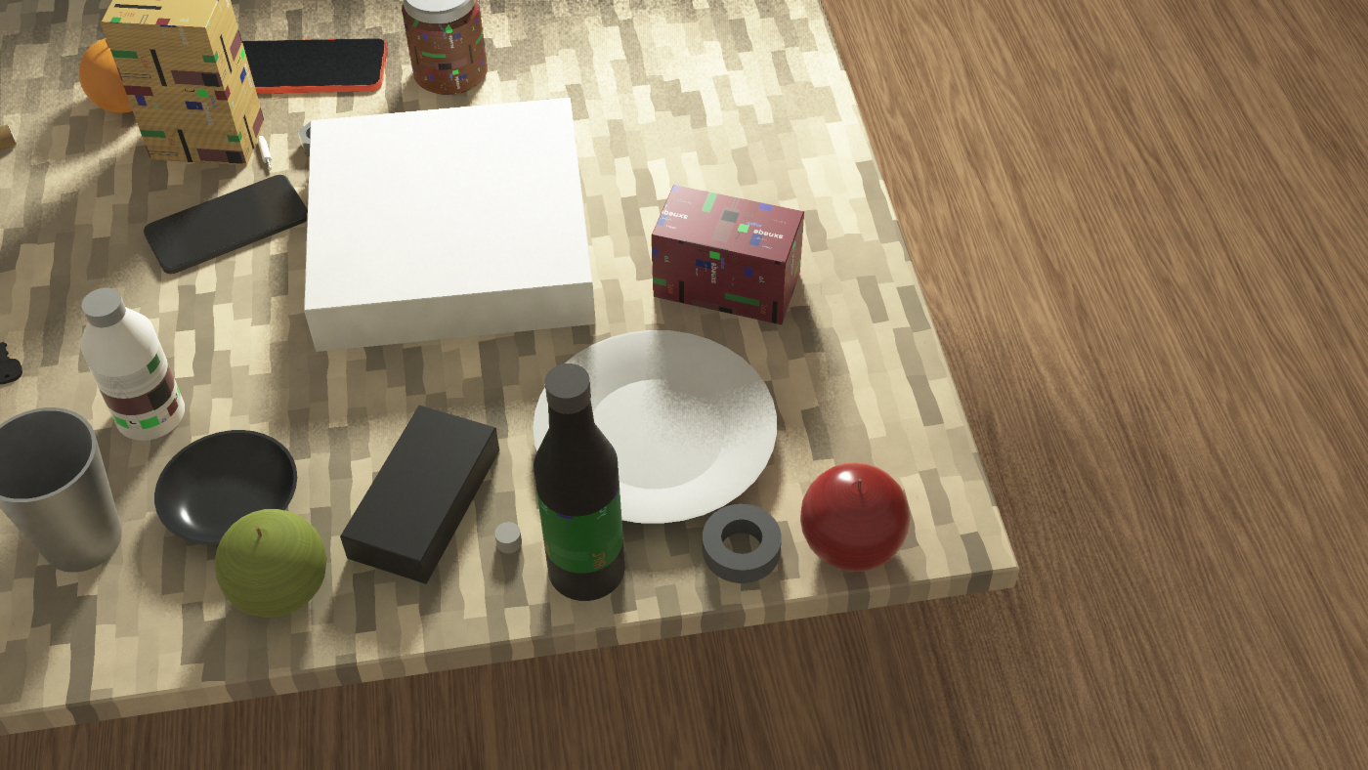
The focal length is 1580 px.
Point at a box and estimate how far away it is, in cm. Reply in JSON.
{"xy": [186, 78], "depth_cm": 144.2}
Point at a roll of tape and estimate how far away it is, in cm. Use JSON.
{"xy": [737, 562], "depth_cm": 121.2}
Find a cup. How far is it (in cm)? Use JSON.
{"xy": [42, 467], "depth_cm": 122.4}
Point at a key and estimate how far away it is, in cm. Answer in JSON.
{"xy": [8, 366], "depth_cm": 136.1}
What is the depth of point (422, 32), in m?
1.521
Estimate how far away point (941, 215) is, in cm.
235.2
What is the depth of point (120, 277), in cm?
143.1
